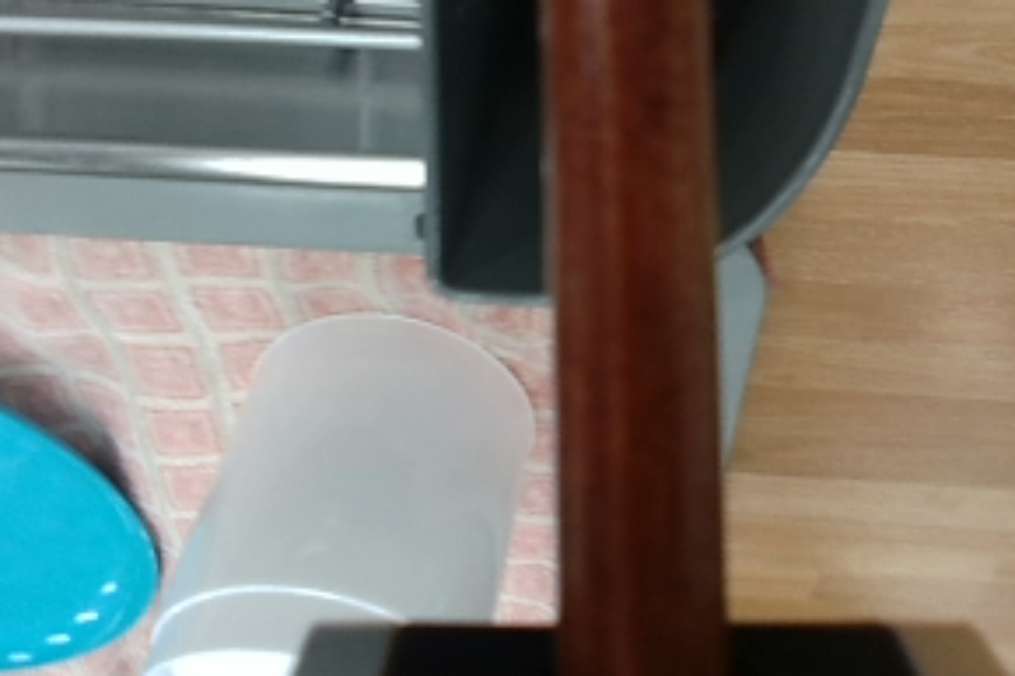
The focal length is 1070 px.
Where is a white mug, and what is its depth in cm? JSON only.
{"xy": [351, 509], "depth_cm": 21.0}
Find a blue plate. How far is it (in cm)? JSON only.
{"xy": [43, 544], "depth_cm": 31.6}
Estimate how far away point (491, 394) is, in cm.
24.7
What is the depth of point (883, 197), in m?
0.338
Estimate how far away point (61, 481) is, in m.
0.292
